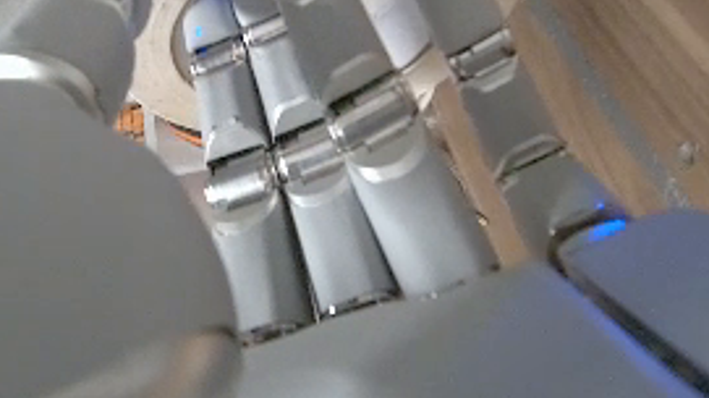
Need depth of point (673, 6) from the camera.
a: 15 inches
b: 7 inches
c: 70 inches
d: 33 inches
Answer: a: 15 inches
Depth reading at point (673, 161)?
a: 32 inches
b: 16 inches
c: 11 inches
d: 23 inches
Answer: b: 16 inches
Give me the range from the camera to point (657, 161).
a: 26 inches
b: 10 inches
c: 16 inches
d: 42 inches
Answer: c: 16 inches
